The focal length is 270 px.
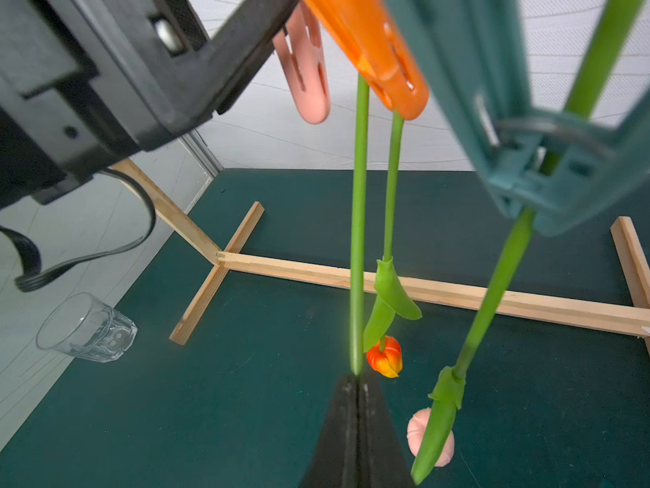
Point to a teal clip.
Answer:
(543,168)

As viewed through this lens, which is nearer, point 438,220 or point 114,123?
point 114,123

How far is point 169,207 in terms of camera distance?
0.408 metres

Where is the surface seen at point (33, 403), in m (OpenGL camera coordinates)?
(-0.484, -0.248, -0.516)

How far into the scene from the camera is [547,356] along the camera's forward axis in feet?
0.935

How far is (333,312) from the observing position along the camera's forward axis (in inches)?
16.10

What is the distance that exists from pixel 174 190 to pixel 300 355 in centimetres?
51.7

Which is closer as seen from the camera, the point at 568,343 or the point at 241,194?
the point at 568,343

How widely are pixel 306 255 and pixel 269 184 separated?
252mm

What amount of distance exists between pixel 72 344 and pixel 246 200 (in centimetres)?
36.8

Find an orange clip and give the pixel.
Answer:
(380, 50)

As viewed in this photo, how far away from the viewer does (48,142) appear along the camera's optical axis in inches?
4.34

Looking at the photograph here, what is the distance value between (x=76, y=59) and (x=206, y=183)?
2.318 feet

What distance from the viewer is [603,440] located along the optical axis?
234mm

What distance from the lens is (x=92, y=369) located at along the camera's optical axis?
0.497 metres

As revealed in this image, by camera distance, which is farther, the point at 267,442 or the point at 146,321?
the point at 146,321

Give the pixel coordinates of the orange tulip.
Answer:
(383, 357)

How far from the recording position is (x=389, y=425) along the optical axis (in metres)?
0.068

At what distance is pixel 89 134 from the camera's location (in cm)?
11.1

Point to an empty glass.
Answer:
(85, 327)

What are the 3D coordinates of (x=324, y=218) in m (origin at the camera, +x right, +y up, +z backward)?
(0.002, 0.047, -0.535)
